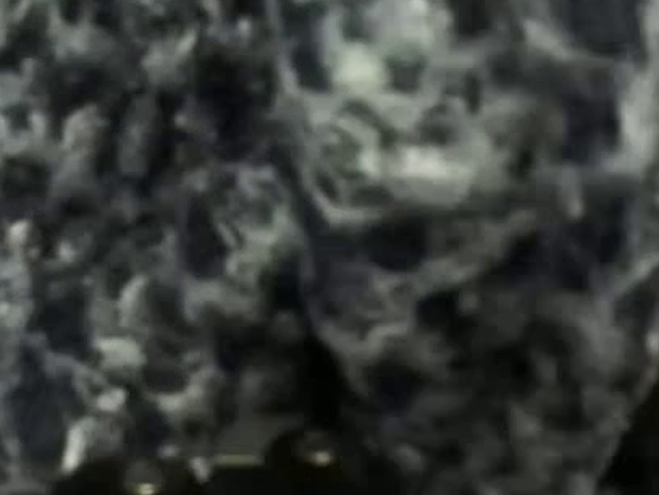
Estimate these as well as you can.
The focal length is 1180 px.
Query: how much further is pixel (x=247, y=419) than pixel (x=503, y=117) from the cam
In cm, please. A rough figure will do. Return JSON.
Result: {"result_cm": 2}
Query: Give me the difference in range between pixel (x=228, y=359) and pixel (x=608, y=206), the first being farther. In cm, please. A rough figure will do. Return JSON.
Result: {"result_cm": 2}
Query: Give me the direct distance from pixel (x=228, y=359) to pixel (x=608, y=206). In cm, please. A rough figure will do. Return JSON.
Result: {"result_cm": 5}
Query: Compute the depth of pixel (x=133, y=316) in camera coordinates. In cm, please. A rough figure will do. Return JSON.
Result: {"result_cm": 13}
Query: Let me know the depth of pixel (x=181, y=198). In cm, please. A rough figure will do. Return JSON.
Result: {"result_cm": 13}
Query: In this photo, does pixel (x=428, y=183) lie less than 5 centimetres from the point the shot was taken from? Return JSON.
Result: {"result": false}
Query: What distance separates pixel (x=247, y=419) from pixel (x=428, y=183) (cm)? A rough figure will do. Return JSON.
Result: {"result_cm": 4}
